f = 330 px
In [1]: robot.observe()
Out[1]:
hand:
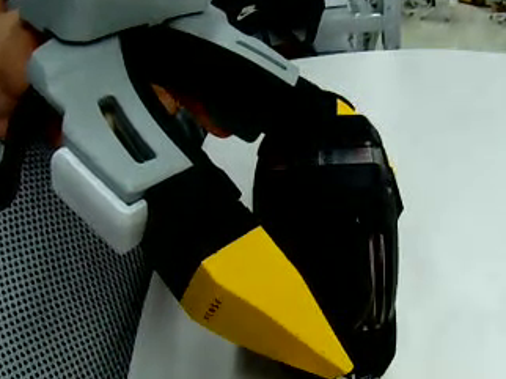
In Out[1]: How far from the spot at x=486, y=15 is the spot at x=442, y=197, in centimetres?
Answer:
It's about 417.7 cm.
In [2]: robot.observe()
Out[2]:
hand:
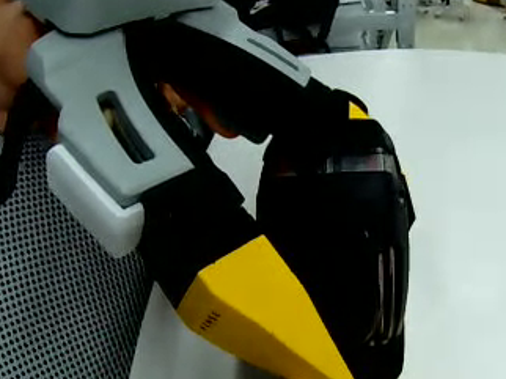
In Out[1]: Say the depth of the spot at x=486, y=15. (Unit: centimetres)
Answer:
That's 281.0 cm.
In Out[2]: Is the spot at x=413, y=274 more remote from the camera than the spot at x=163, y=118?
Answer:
Yes.
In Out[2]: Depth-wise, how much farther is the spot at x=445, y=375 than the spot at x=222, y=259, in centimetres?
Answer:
The spot at x=445, y=375 is farther by 2.9 cm.
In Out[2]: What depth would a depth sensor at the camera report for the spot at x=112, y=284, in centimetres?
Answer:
Looks like 19.5 cm.
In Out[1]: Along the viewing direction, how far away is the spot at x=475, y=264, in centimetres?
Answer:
14.0 cm.
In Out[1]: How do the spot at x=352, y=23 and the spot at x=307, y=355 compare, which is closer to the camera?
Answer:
Should be the spot at x=307, y=355.
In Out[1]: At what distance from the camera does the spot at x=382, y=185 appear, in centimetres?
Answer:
Roughly 8.8 cm from the viewpoint.
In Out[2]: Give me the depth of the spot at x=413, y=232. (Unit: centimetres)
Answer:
That's 16.7 cm.
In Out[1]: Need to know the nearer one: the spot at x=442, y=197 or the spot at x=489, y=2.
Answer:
The spot at x=442, y=197 is closest.
